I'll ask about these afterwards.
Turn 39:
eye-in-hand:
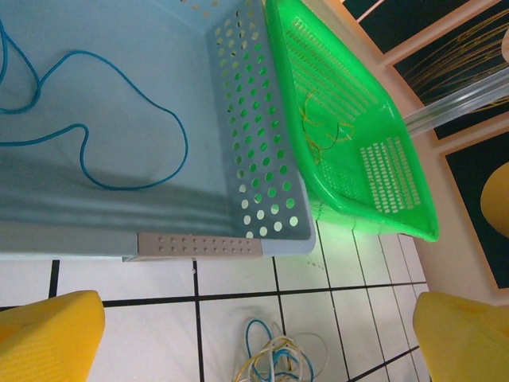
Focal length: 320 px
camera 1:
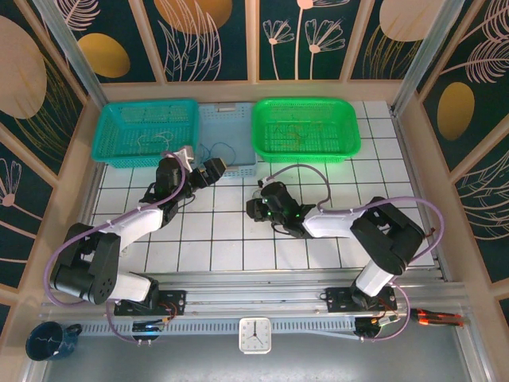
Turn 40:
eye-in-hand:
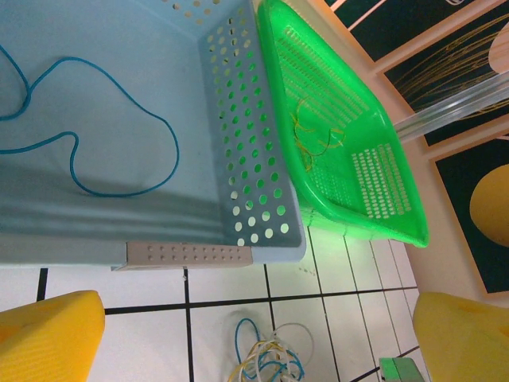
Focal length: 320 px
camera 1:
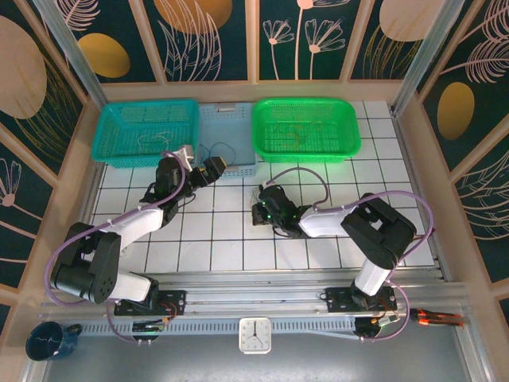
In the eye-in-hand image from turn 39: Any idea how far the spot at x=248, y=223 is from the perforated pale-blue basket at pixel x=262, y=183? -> 3.7 cm
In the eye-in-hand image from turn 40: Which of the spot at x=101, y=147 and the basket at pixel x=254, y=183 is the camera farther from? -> the basket at pixel x=254, y=183
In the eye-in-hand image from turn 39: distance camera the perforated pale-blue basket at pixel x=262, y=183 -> 27.6 cm
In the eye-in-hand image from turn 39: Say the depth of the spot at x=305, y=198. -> 24.7 cm
